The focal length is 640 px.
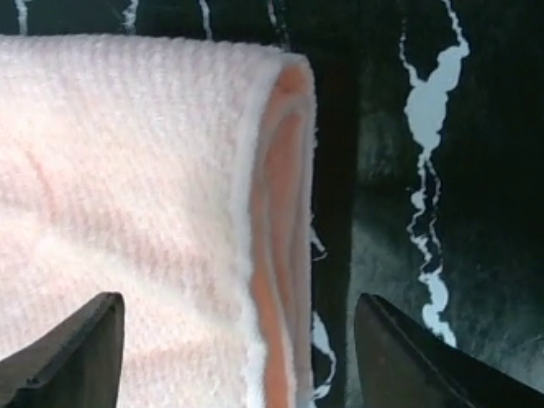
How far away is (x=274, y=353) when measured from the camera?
18.0cm

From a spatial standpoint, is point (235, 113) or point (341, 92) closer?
point (235, 113)

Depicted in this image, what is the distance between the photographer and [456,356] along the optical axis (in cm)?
10.4

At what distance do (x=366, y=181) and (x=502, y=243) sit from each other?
4.0 centimetres

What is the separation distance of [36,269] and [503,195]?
15.6 cm

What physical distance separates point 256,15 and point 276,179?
50 mm

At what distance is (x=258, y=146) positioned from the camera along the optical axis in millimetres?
161

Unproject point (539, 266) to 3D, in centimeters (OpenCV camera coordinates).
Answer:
(7.0, 1.6, 16.9)

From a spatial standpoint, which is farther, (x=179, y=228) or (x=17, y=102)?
(x=17, y=102)

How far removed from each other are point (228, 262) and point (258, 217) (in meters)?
0.018

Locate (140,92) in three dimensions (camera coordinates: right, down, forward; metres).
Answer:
(-0.037, -0.031, 0.180)

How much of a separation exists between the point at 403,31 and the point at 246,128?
50 mm

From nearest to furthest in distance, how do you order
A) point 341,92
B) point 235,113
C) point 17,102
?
point 235,113
point 341,92
point 17,102

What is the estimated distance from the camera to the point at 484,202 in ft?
0.564

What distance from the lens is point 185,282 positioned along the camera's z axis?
187 millimetres

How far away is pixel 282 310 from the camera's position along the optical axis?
0.586 feet

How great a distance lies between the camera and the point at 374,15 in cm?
17.4

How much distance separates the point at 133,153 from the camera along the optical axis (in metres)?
0.185

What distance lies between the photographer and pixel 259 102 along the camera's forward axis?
161 mm

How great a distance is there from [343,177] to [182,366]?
0.078m

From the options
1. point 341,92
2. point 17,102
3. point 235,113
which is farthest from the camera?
point 17,102

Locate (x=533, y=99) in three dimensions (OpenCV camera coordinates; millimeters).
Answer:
(64, -26, 162)
